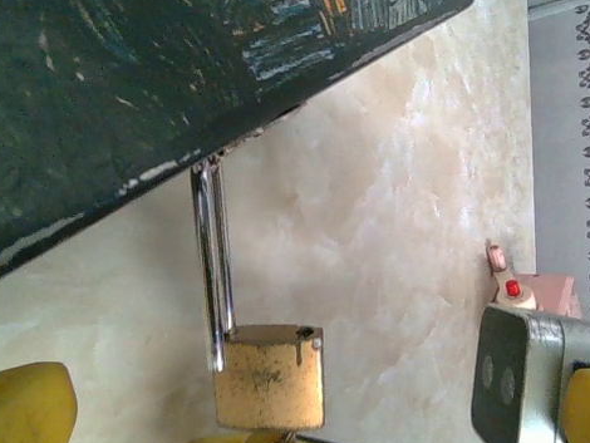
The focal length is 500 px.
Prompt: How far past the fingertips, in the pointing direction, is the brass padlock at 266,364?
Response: around 29 mm

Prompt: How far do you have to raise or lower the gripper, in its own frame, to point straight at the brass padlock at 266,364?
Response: down by 21 mm

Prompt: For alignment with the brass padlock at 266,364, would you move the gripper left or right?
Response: left

